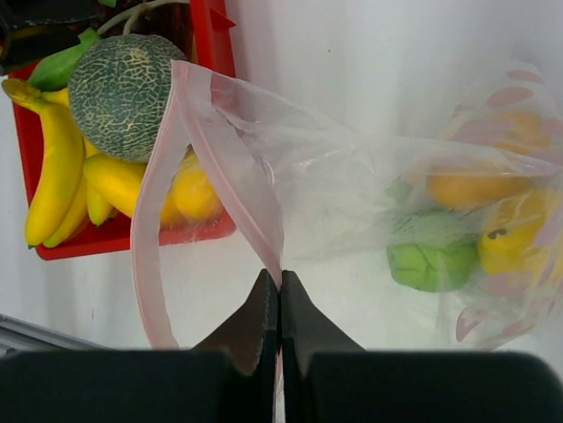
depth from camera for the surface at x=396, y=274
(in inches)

Approx. 14.9 in

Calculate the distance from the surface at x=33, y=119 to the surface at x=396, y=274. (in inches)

Approx. 18.0 in

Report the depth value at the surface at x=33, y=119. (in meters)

Approx. 0.496 m

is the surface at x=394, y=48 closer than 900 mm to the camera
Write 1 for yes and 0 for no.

1

